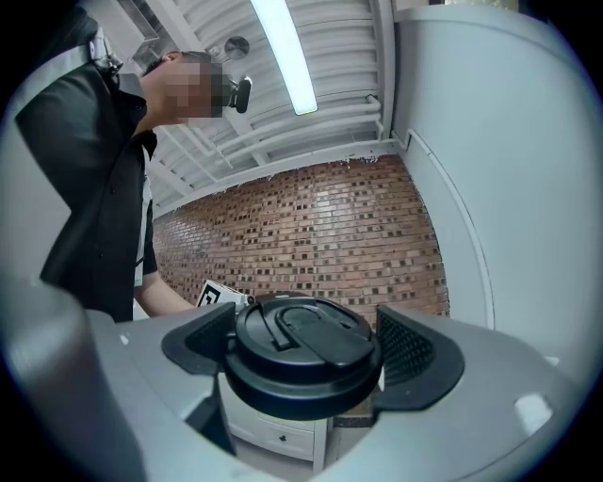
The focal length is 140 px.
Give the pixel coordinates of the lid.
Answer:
[301,350]

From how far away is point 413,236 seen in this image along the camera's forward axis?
37.73 inches

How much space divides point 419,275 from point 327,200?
97.6 cm

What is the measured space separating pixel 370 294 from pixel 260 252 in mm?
978

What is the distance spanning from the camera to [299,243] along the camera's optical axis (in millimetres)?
1205

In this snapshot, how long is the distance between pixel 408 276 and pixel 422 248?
255mm

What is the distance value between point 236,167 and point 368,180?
1962mm

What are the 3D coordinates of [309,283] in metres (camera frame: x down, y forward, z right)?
(0.364, 1.053, 0.036)

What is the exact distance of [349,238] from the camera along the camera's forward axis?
110.1 cm

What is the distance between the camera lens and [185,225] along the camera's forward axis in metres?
1.86

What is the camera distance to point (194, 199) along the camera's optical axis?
205.7 centimetres

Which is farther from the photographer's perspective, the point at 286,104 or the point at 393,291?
the point at 286,104

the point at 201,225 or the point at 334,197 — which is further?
the point at 201,225

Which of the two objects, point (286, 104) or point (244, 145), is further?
point (244, 145)

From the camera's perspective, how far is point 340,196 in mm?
1270

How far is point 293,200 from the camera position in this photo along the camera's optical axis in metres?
1.40

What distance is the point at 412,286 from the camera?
2.748 feet

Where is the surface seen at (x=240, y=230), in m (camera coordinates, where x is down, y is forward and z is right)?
(-0.064, 1.451, -0.687)
